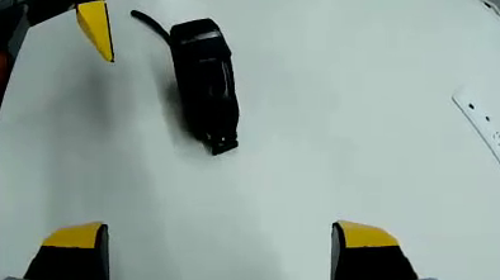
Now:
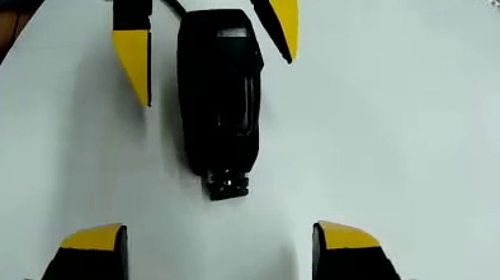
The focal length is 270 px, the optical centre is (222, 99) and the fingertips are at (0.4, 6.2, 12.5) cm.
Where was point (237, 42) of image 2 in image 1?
[211, 41]
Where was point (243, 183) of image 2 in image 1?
[233, 136]
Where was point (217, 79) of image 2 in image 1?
[202, 67]
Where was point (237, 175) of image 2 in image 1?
[228, 132]
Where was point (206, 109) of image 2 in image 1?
[198, 89]
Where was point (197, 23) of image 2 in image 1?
[177, 34]
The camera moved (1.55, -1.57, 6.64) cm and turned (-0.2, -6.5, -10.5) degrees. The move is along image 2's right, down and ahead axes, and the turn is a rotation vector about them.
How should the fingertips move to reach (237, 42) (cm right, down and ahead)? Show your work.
In image 1: (211, 41)
Lens distortion: small
Corrected for the turn = (211, 41) rotated by (0.2, 6.5, 10.5) degrees = (252, 42)
Parallax in x = 252 - 237 = 15 px
Pixels from centre = 252 - 222 = 30 px
Depth = (focal length * move right - pixels from centre * move ahead) / parallax = (270 * 1.55 - 30 * 6.64) / 15 = (418.5 - 199.2) / 15 = 219.3 / 15 = 14.6 cm
Right of the camera = (x - centre x) * depth / focal length = (237 - 222) * 14.6 / 270 = 0.8 cm
Down from the camera = (y - centre y) * depth / focal length = (42 - 99) * 14.6 / 270 = -3.1 cm
Offset = (right, down, depth) - fingertips = (0.8, -3.1, 14.6) - (0.4, 6.2, 12.5) = (0.4, -9.3, 2.1) cm
If I closed now, would that point be between the fingertips? no
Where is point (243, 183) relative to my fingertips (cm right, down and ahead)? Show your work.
In image 1: (233, 136)
Lens distortion: small
Corrected for the turn = (233, 136) rotated by (0.2, 6.5, 10.5) degrees = (257, 140)
Parallax in y = 140 - 183 = -43 px
Pixels from centre = 140 - 99 = 41 px
Depth = (focal length * move down - pixels from centre * move ahead) / parallax = (270 * (-1.57) - 41 * 6.64) / (-43) = (-423.9 - 272.24) / (-43) = -696.14 / (-43) = 16.2 cm
Right of the camera ≈ 1.3 cm
Down from the camera ≈ 5.2 cm
Offset = (right, down, depth) - fingertips = (1.3, 5.2, 16.2) - (0.4, 6.2, 12.5) = (0.9, -1.0, 3.7) cm
If I closed now, would that point be between the fingertips? no
